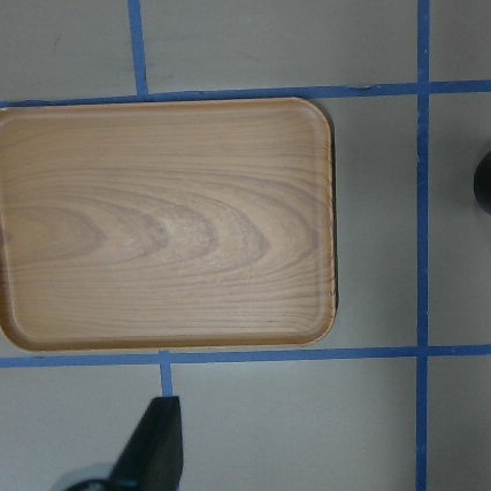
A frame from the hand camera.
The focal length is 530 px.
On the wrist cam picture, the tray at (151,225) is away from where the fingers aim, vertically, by 1.2 cm up.
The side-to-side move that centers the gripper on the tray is 14.9 cm to the left.
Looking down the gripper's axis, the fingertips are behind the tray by 32.7 cm.
